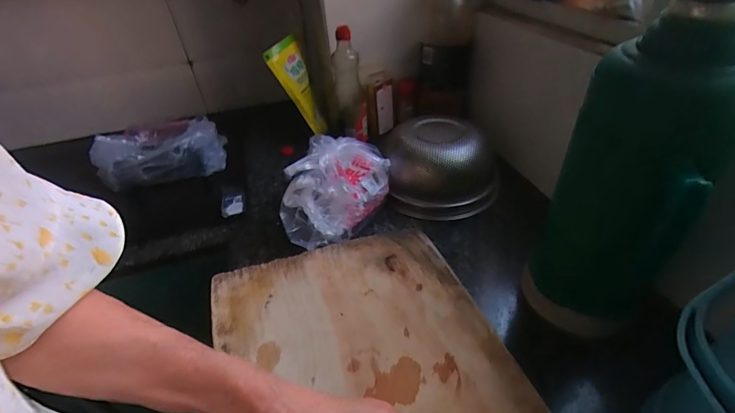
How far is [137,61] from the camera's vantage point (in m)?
0.892

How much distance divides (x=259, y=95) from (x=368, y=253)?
702 mm

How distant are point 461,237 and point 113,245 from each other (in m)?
0.455

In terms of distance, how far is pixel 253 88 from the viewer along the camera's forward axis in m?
0.993

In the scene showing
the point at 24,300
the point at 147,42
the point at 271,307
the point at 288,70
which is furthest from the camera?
the point at 147,42

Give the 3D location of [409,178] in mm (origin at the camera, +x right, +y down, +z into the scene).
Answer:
(70, -46, 597)

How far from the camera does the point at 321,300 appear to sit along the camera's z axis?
44.3cm

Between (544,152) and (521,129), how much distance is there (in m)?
0.092

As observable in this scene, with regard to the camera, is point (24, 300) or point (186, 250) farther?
point (186, 250)

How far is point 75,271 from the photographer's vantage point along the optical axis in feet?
0.829

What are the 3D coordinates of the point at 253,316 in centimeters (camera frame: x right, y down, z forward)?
(-13.5, 13.1, 42.8)

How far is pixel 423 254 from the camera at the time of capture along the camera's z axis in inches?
19.49

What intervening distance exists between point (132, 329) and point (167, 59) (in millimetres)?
820

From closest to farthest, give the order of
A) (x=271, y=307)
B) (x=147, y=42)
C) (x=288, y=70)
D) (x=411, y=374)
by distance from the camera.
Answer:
(x=411, y=374) → (x=271, y=307) → (x=288, y=70) → (x=147, y=42)

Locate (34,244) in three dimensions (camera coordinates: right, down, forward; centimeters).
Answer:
(-20.7, 2.4, 22.5)

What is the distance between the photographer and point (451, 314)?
0.419 meters

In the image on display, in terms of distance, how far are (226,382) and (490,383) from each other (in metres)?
0.248

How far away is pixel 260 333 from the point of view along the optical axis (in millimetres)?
412

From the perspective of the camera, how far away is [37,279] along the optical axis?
0.234 metres

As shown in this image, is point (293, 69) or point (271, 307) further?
point (293, 69)

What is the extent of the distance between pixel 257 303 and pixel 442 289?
0.228 meters

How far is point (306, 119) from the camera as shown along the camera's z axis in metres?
0.764

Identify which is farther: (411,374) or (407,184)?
(407,184)
